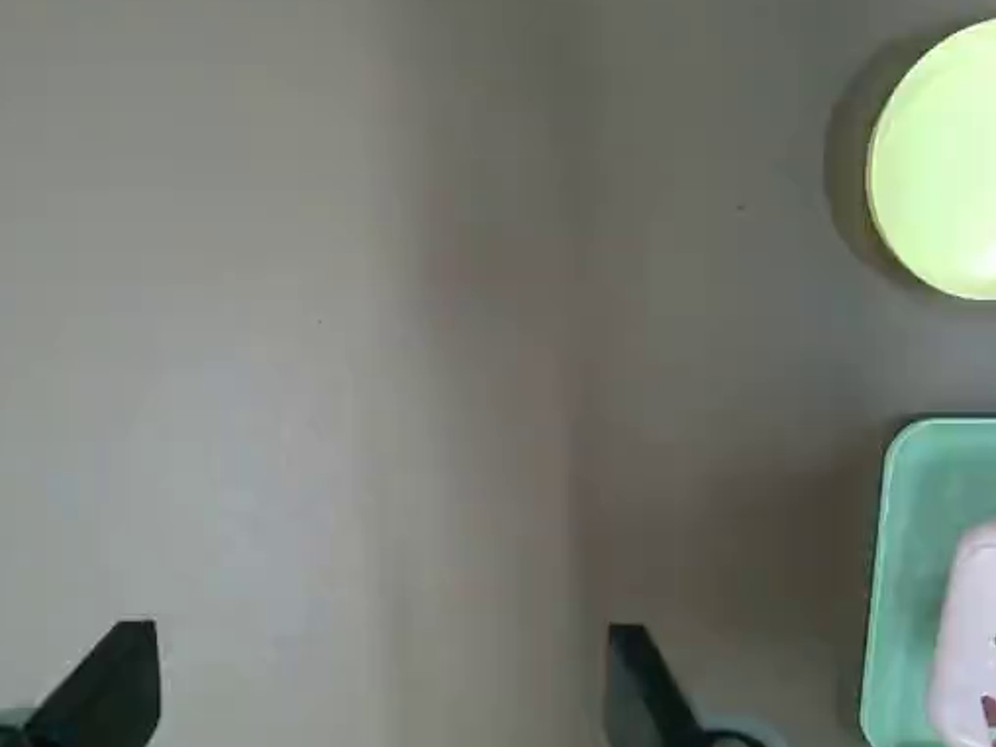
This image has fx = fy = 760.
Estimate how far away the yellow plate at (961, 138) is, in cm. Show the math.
True span ≈ 17.3 cm
Opposite edges: (958, 34), (958, 295)
Span in pixels = 295 - 34 = 261 px
Distance from the camera = focal length · true span / span in pixels = 760 · 17.3 / 261 = 50.4 cm
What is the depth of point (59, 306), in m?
0.513
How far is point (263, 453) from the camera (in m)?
0.534
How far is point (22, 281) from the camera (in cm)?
51.0
